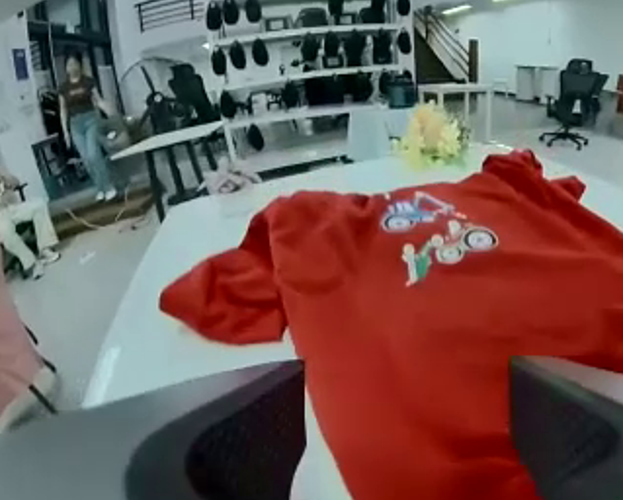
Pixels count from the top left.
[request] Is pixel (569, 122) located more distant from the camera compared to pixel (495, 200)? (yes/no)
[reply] Yes
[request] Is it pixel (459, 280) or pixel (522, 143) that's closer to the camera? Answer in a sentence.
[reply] Out of pixel (459, 280) and pixel (522, 143), closest to the camera is pixel (459, 280).
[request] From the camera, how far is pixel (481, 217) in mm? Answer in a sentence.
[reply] The image puts pixel (481, 217) at a depth of 317 mm.
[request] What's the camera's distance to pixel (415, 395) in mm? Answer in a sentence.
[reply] The range from the camera to pixel (415, 395) is 193 mm.
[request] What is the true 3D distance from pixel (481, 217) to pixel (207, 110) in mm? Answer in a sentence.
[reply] The distance of pixel (481, 217) from pixel (207, 110) is about 3870 mm.
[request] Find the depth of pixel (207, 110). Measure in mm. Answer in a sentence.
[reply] In camera coordinates, pixel (207, 110) has a depth of 3489 mm.
